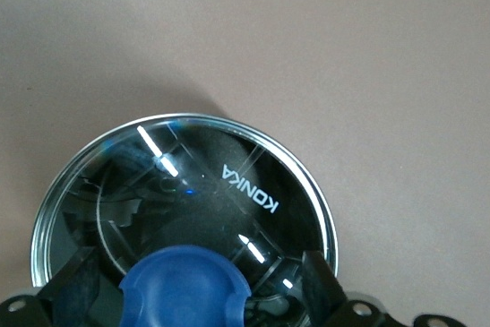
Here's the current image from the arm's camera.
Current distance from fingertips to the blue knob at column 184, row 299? 2.0 cm
